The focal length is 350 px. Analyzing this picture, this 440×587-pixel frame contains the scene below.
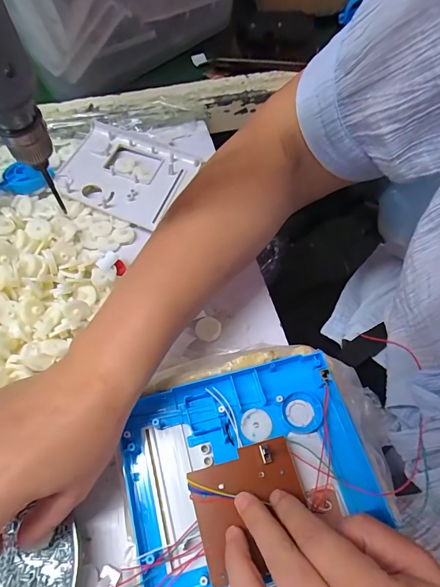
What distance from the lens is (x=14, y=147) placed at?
0.181 m

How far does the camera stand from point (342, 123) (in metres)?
0.234

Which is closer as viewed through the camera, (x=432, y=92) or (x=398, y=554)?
(x=398, y=554)

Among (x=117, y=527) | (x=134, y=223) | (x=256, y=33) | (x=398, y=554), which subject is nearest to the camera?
(x=398, y=554)

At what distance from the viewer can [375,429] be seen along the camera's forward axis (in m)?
0.271

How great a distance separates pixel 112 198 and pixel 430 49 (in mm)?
299

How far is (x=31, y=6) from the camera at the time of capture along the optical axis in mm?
397

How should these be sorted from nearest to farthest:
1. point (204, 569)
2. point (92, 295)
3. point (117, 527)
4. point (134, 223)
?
point (204, 569) → point (117, 527) → point (92, 295) → point (134, 223)

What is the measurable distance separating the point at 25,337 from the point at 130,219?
0.527 ft

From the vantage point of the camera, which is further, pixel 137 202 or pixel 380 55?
pixel 137 202

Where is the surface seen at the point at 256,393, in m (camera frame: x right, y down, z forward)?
(0.027, 0.079, 0.262)

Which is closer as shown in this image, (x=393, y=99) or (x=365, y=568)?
(x=365, y=568)

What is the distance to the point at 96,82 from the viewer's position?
496 millimetres

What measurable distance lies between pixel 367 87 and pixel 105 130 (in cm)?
32.1

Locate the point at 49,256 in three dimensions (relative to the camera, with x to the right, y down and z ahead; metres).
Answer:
(-0.163, -0.033, 0.330)

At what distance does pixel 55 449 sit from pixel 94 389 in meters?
0.037

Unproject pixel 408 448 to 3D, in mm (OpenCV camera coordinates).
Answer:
(127, 106, 230)

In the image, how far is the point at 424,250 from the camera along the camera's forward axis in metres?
0.239

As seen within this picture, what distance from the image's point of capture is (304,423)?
9.99 inches

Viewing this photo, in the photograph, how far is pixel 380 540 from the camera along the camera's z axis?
17.7 centimetres

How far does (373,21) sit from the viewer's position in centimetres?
22.0

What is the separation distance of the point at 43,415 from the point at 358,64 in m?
0.266

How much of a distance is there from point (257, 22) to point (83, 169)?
345mm
